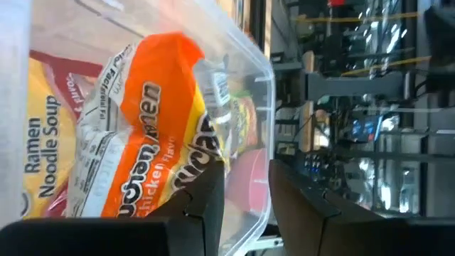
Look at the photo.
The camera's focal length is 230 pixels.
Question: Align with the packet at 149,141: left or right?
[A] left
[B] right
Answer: A

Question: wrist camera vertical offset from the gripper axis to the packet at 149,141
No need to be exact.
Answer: up: 0.01 metres

